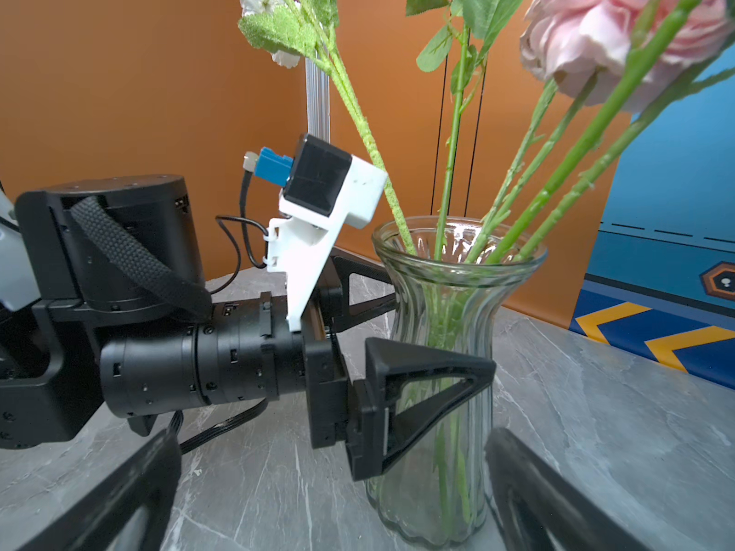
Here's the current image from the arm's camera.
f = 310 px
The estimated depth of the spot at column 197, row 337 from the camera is 15 cm.
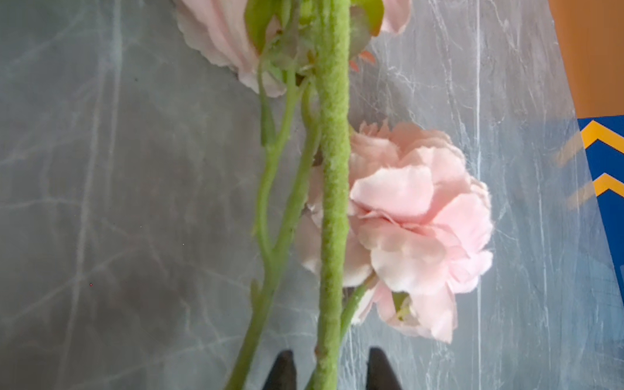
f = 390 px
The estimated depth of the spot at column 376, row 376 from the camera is 8 cm.
